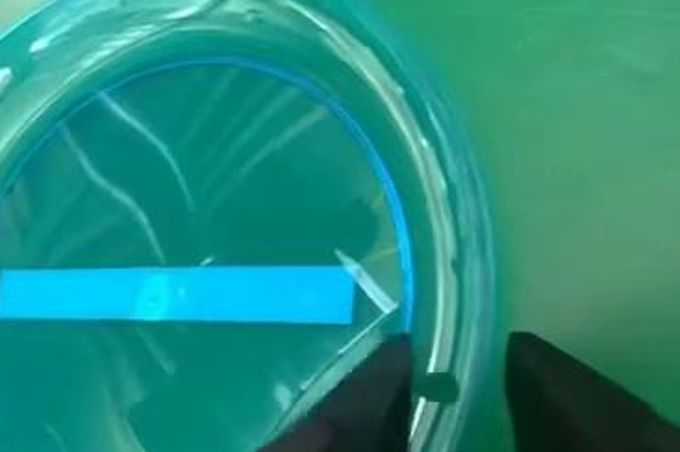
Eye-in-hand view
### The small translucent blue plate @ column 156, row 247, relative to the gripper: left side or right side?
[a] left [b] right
[a] left

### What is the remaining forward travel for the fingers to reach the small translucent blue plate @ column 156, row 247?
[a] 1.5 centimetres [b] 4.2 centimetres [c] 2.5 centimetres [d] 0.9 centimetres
[c] 2.5 centimetres

